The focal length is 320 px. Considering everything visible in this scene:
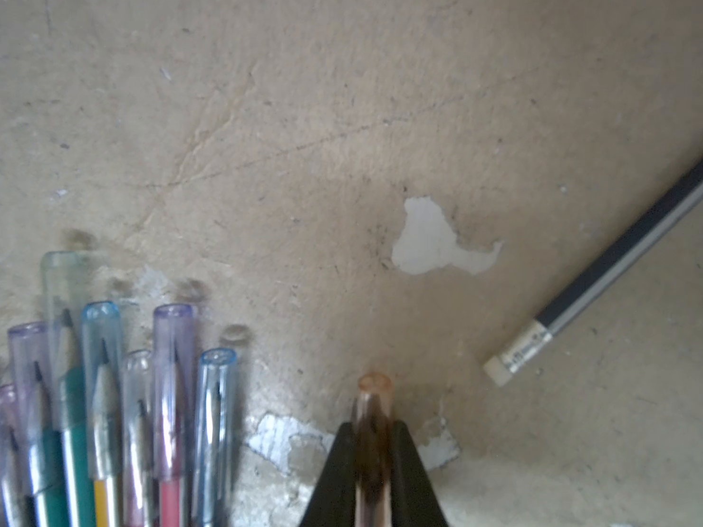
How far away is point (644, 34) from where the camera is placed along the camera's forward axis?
79 mm

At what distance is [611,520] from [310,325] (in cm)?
10.8

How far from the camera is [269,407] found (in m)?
0.101

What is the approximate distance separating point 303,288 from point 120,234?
0.184 ft

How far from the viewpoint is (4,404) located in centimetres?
10.3

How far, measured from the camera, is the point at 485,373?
9.3cm

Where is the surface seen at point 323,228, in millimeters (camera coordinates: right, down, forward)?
(-8, -9, 93)

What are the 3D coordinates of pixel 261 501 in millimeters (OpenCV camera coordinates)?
(-28, 71, 105)

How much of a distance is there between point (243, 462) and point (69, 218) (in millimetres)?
86

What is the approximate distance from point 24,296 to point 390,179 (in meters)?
0.116

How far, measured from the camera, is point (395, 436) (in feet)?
0.282

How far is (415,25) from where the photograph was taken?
0.085 m

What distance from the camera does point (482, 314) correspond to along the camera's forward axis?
0.091m

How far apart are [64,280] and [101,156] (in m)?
0.036

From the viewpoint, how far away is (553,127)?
0.276 ft

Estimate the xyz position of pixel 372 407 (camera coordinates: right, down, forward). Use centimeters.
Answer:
(0.7, 4.0, 9.5)

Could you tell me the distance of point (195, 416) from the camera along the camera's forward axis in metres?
0.100

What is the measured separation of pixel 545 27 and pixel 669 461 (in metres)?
0.123
